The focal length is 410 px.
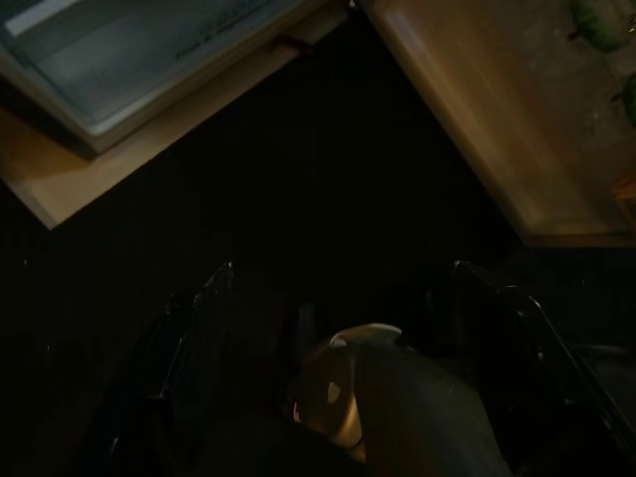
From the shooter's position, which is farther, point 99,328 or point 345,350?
point 99,328

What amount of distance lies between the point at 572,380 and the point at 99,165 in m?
0.66

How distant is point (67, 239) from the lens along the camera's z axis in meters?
0.59

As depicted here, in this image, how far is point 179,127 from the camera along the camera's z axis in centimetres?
62.9

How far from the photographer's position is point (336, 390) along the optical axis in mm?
336

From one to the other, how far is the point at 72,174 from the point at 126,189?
76 millimetres

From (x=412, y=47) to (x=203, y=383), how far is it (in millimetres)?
698

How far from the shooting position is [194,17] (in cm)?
43.8

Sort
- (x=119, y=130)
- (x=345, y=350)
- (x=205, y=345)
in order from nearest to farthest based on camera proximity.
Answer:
(x=205, y=345)
(x=345, y=350)
(x=119, y=130)

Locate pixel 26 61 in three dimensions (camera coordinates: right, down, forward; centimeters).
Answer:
(-24.8, -14.8, 33.9)

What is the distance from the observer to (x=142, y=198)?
612 mm

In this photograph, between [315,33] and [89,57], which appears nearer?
[89,57]

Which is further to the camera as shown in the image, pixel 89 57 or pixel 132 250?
pixel 132 250

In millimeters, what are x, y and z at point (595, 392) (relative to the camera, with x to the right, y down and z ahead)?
(45, 25, 66)

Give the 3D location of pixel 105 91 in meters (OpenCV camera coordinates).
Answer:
(-0.237, -0.160, 0.442)

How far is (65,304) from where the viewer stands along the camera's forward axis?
59.1 cm

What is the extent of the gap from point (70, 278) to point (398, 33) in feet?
2.09

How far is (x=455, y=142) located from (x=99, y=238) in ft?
1.96

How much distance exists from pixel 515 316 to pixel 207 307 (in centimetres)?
6.4

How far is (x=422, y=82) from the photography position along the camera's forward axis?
2.236 ft

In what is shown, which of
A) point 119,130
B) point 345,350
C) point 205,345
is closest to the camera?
point 205,345

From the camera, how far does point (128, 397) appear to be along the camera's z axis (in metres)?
0.07

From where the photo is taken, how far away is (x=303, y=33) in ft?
2.19
